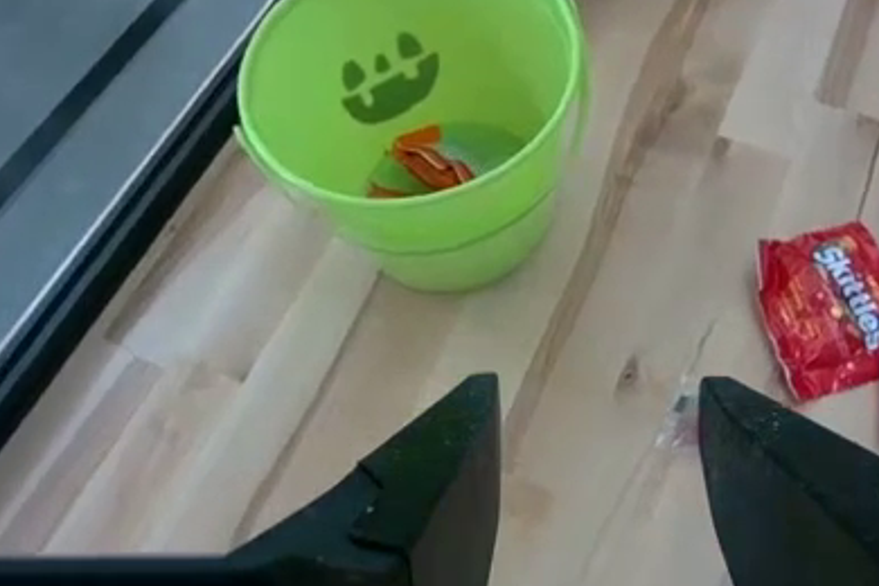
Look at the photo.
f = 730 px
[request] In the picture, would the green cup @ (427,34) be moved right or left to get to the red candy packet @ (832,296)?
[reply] right
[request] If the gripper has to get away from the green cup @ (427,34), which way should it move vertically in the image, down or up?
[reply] down
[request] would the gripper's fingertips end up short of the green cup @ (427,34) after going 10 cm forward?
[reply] yes
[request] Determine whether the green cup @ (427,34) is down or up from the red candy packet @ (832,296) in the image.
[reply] up
